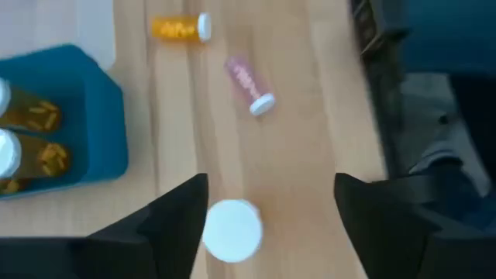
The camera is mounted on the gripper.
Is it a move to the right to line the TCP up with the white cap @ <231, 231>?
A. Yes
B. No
B.
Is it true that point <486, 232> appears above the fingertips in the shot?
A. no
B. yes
A.
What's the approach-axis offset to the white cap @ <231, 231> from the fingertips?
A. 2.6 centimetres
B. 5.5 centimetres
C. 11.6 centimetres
B.
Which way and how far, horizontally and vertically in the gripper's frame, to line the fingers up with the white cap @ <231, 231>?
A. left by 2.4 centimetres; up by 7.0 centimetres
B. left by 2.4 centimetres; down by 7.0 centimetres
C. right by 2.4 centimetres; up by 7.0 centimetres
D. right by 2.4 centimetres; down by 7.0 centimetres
B.
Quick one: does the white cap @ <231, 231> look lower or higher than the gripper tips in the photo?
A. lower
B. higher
A.
